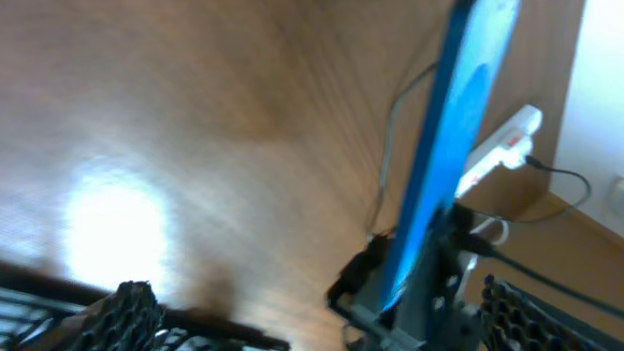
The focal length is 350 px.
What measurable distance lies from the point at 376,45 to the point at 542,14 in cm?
29.0

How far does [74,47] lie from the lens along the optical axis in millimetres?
242

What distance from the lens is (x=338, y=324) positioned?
0.762m

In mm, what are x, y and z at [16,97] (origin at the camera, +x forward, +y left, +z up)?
(243, 202, 54)

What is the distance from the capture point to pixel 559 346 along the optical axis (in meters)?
0.065

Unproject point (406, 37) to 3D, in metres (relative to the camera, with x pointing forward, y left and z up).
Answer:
(0.379, -0.104, 0.152)

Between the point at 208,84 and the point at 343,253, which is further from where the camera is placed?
the point at 343,253

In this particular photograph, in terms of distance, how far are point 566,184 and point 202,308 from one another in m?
0.891

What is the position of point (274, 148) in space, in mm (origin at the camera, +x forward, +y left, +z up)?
(380, 40, 29)

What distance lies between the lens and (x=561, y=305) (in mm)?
815

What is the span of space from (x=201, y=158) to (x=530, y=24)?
47.1cm

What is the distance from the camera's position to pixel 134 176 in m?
0.320

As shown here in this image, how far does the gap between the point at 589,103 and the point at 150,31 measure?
0.733 meters

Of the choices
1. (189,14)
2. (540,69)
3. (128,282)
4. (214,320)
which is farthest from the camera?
(540,69)

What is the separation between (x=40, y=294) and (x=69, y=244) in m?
0.055

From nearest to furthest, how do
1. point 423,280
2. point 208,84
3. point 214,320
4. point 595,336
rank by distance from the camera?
point 595,336
point 423,280
point 208,84
point 214,320

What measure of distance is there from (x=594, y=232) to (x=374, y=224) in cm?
67.4

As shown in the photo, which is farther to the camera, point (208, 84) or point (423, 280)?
point (208, 84)

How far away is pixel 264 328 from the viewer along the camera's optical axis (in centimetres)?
60.8

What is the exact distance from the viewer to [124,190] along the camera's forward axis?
12.72 inches

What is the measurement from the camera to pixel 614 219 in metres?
0.787

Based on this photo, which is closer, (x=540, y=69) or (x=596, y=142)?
(x=540, y=69)

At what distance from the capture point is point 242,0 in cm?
27.6
